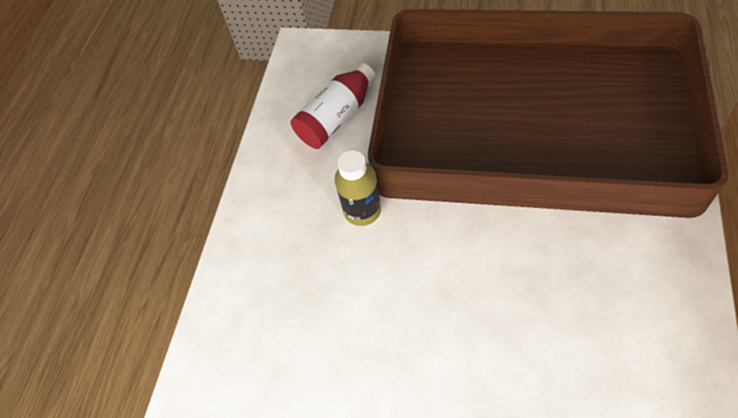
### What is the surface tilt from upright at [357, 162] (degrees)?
90

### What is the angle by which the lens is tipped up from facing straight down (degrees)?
32

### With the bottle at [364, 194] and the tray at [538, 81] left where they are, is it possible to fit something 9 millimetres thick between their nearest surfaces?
No

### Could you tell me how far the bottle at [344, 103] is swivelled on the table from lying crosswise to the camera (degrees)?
52

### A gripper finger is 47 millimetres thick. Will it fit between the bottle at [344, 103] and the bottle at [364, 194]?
Yes

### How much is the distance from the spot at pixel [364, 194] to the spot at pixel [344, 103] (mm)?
162

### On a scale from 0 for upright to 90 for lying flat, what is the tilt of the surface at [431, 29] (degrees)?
0

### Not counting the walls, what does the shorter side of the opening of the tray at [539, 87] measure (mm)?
260

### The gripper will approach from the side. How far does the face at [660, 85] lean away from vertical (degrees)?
90

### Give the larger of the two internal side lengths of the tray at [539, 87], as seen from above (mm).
379

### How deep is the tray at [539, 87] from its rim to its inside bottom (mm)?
53

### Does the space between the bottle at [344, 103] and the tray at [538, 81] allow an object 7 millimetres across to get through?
Yes

